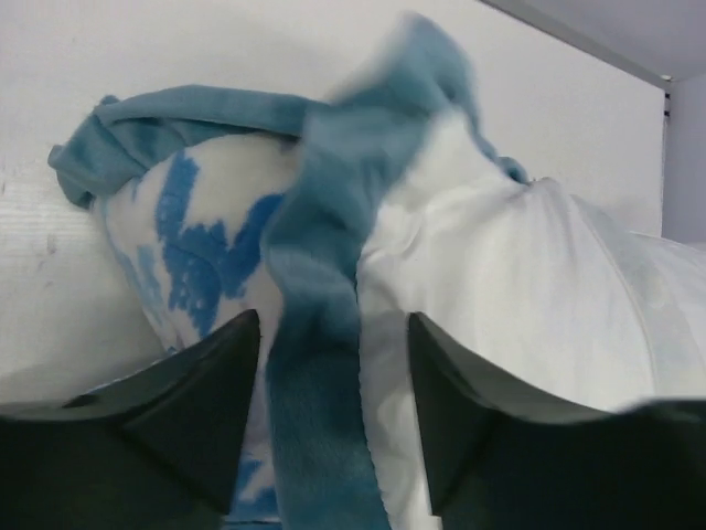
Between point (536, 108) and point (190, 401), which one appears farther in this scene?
point (536, 108)

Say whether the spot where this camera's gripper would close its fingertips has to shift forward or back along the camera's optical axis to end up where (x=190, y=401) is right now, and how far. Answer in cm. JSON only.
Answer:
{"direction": "back", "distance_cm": 6.4}

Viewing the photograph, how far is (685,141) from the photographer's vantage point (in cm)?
73.0

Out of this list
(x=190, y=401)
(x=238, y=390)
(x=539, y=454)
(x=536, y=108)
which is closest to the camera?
(x=539, y=454)

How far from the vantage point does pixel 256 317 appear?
14.2 cm

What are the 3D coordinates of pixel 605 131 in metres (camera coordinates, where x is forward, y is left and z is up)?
(0.595, -0.352, 0.191)

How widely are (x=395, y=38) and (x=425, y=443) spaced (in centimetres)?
39.2

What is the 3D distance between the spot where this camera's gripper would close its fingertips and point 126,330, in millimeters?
208

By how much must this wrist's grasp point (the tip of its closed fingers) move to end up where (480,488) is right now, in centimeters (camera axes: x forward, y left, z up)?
(-8.1, -2.6, -1.8)

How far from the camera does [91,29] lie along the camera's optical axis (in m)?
0.277

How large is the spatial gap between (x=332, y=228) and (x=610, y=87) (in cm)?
63.4

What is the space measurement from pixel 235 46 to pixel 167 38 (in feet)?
0.161

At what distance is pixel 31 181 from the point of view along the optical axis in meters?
0.264

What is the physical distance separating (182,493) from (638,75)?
81.0 cm

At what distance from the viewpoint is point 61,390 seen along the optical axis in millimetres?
274

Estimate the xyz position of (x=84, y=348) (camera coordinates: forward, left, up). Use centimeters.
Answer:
(28.1, 17.4, -5.1)

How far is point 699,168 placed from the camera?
71.3cm

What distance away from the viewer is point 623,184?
627 mm

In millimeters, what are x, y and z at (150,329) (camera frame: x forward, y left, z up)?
(301, 140, -42)

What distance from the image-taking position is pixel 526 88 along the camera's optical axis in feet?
1.654

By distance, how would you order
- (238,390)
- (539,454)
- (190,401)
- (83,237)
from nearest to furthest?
1. (539,454)
2. (190,401)
3. (238,390)
4. (83,237)

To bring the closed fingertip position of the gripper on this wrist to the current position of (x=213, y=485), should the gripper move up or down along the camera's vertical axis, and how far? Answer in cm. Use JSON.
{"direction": "down", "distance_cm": 3.3}

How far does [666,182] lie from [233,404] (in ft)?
2.913

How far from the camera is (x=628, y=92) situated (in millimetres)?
627

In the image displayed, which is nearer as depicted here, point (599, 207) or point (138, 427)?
point (138, 427)

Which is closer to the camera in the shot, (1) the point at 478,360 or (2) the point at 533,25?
(1) the point at 478,360

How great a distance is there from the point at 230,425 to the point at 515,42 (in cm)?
53.4
